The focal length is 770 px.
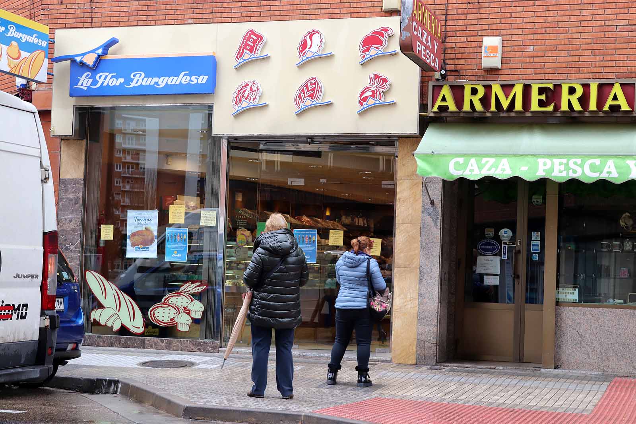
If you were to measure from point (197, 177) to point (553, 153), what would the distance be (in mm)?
5170

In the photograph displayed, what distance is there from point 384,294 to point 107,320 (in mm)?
4976

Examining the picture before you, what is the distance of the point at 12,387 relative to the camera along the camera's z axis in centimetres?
855

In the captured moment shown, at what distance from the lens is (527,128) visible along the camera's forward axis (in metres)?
9.96

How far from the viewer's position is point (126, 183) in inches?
469

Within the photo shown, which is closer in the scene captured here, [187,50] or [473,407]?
[473,407]

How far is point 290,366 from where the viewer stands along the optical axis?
7.83m

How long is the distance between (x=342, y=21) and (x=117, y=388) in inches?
223

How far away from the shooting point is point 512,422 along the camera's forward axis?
703cm

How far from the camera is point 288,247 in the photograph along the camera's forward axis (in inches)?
302

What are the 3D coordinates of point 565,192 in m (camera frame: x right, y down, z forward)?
(3.39, -0.26, 10.53)

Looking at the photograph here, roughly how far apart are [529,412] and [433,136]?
389 cm

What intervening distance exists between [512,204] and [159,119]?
17.8 ft

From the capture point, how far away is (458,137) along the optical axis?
32.6 ft

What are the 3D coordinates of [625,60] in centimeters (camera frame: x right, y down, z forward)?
(396, -196, 991)

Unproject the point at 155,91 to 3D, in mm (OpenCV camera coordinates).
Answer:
(-2381, -1760, 11281)

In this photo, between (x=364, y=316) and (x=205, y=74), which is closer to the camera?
(x=364, y=316)

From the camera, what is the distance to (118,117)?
11.9 meters

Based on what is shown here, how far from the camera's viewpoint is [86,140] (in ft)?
39.0

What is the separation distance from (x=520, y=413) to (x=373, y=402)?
1431 millimetres

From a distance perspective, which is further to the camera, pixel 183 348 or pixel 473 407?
pixel 183 348
